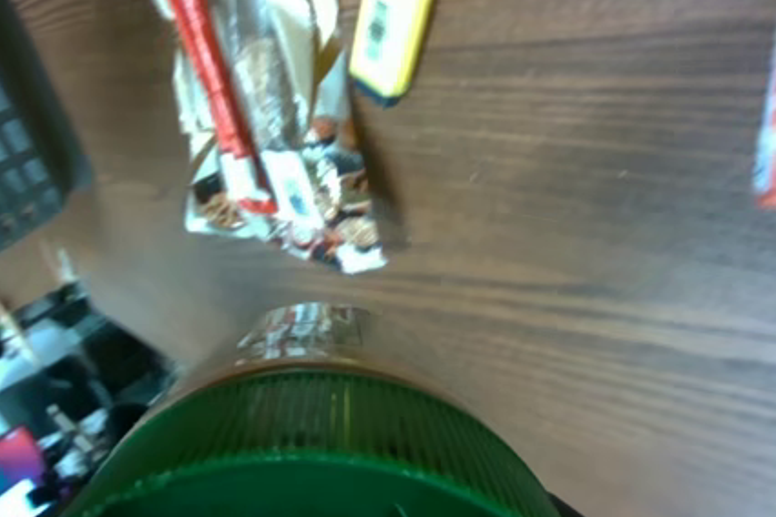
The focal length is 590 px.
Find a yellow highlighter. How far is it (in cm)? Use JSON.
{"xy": [399, 44], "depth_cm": 21.4}
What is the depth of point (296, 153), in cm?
26.3
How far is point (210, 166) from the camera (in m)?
0.350
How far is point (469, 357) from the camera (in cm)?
30.3
